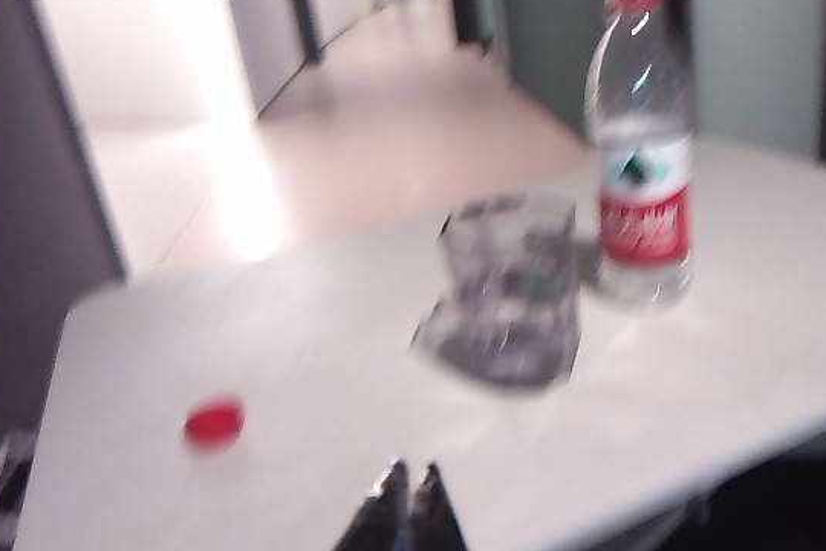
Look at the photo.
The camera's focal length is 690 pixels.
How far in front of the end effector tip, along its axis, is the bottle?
Around 0.361 metres to go.
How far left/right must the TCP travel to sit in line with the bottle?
Estimate: 0.107 metres right.
